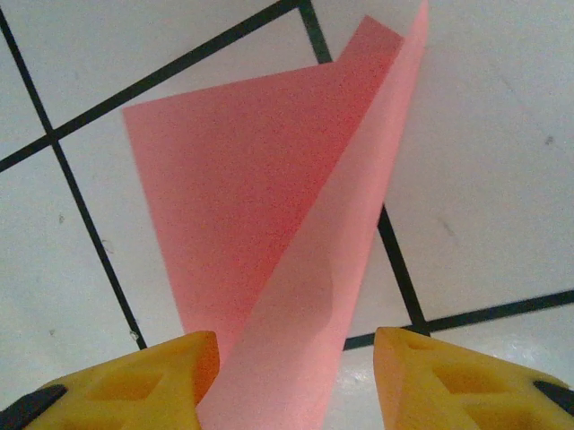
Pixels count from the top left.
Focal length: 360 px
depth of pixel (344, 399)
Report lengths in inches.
Roughly 4.5 in.
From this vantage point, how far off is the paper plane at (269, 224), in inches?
Roughly 4.3 in.
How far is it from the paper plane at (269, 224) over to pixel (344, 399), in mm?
Roughly 63 mm.
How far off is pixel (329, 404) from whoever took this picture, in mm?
Roughly 117 mm.
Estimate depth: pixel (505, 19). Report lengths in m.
Roughly 0.084 m.
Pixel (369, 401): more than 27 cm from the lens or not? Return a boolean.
False
